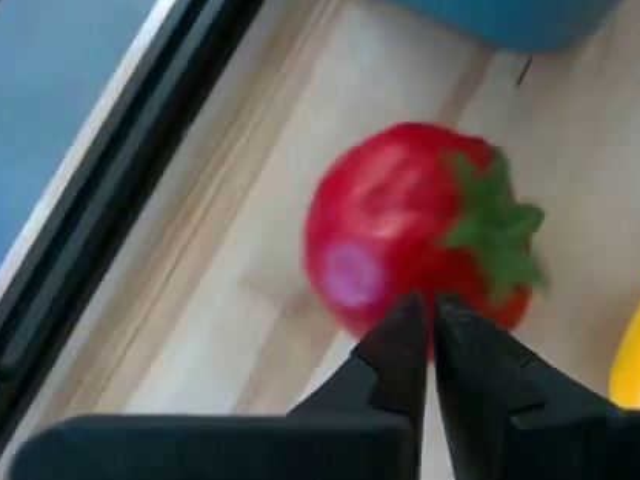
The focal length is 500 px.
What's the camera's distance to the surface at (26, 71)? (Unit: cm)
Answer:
Somewhere near 148.1 centimetres.
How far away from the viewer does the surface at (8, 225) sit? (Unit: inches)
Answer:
I'd estimate 56.9 inches.
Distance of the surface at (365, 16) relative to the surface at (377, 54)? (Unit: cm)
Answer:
Best guess: 1.7 centimetres.
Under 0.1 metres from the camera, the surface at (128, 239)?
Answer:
No.
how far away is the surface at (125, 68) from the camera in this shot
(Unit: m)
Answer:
I'd say 0.201 metres.
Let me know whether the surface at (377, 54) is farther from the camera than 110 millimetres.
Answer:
Yes.
